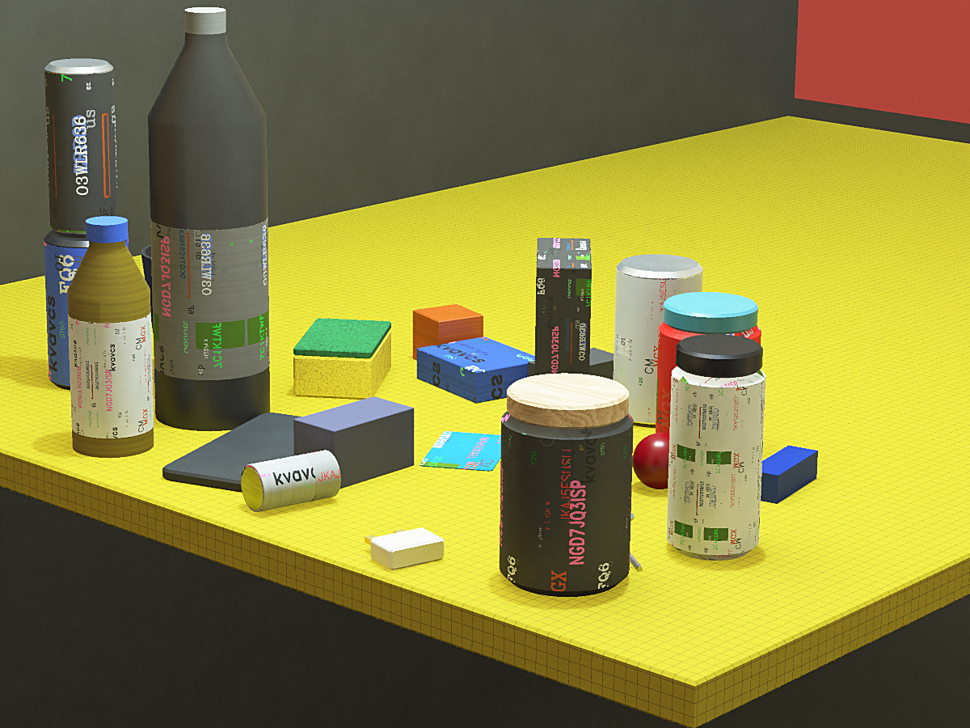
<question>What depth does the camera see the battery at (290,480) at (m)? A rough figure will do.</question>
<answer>~1.7 m.</answer>
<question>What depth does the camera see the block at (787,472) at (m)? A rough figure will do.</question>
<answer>~1.8 m.</answer>
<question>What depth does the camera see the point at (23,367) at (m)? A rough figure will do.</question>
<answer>~2.1 m.</answer>
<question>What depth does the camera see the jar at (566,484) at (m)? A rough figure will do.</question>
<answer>~1.6 m.</answer>
